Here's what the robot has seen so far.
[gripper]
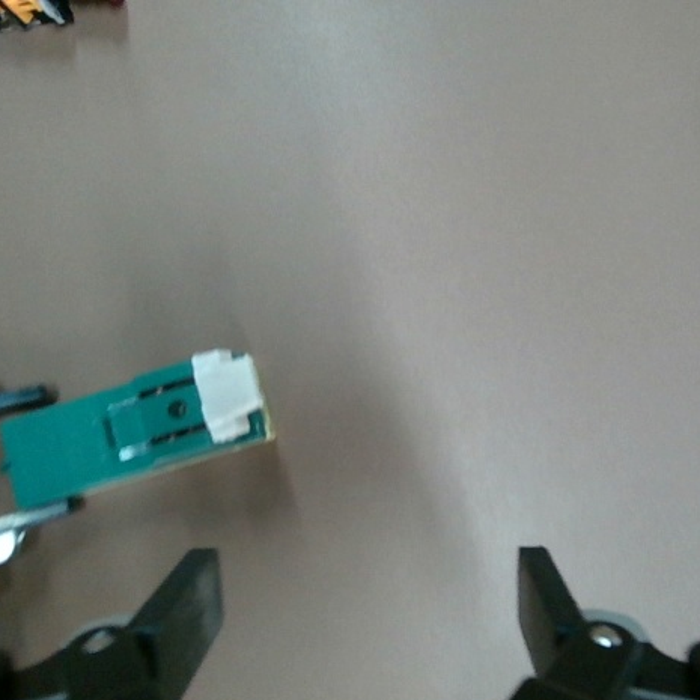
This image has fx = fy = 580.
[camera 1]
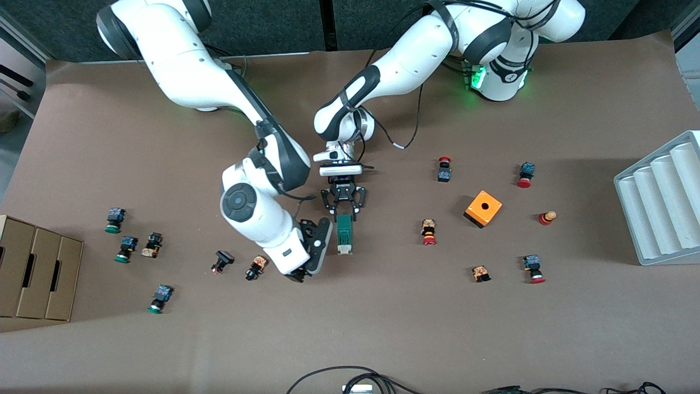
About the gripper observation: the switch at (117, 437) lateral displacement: left 12 centimeters
